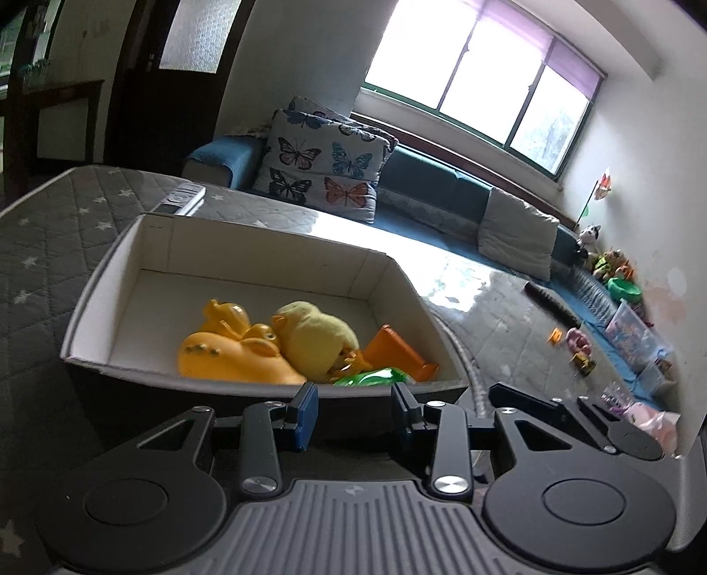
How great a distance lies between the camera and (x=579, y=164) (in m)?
2.23

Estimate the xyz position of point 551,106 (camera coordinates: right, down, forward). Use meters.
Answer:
(1.753, -1.830, 2.133)

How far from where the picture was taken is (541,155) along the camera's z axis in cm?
242.2

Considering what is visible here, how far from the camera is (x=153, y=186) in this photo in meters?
0.46

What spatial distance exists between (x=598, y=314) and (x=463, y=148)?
1607mm

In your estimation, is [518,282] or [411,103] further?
[411,103]

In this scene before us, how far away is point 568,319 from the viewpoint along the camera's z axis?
0.61 m

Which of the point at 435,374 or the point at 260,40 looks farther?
the point at 260,40

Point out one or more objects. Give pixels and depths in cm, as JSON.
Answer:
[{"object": "yellow plush chick", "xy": [314, 331], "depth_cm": 24.7}, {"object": "white remote", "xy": [180, 201], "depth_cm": 41.7}, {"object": "green toy", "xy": [371, 376], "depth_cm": 23.0}, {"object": "cardboard box", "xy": [110, 282], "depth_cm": 19.6}, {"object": "black remote", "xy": [552, 304], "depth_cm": 63.7}, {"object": "orange toy", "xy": [397, 353], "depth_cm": 27.9}]

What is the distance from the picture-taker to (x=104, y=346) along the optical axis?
193 millimetres

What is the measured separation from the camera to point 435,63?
6.574 ft

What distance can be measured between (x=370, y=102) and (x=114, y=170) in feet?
6.99

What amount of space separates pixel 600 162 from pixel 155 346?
3110 mm

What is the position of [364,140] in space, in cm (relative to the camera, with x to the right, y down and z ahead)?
(4.3, -83.7, 146.6)

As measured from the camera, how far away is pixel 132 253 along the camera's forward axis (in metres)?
0.24

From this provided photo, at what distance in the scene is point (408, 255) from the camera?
0.56 meters

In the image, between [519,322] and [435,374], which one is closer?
[435,374]

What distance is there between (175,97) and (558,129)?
3.14 metres
